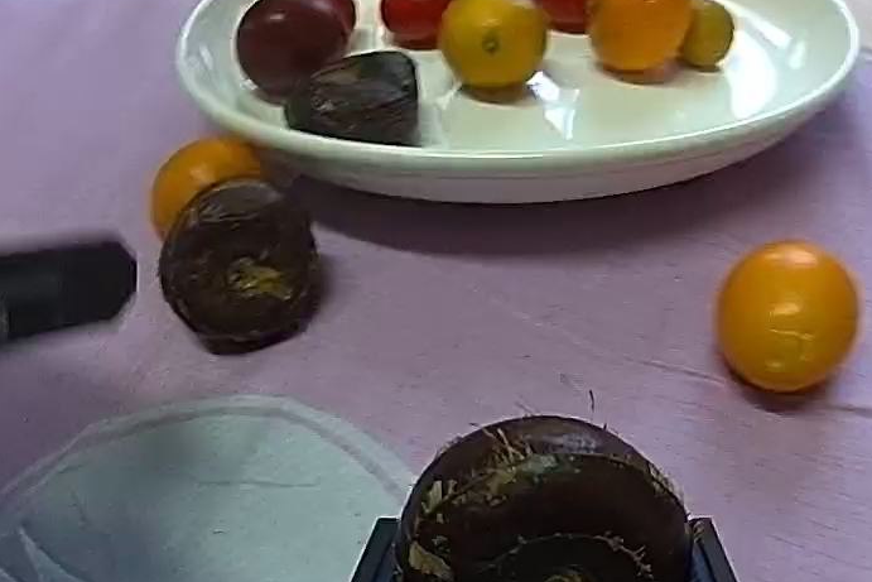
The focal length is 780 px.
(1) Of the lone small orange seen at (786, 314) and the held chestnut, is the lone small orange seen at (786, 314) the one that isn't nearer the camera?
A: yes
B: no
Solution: A
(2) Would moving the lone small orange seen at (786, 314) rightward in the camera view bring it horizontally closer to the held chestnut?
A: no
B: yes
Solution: A
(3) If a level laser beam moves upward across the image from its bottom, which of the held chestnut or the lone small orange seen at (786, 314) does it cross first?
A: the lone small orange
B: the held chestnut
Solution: B
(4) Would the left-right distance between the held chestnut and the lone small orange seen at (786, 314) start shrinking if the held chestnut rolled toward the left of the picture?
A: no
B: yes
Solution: A
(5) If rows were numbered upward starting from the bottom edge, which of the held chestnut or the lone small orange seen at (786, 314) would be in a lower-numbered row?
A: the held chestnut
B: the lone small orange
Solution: A
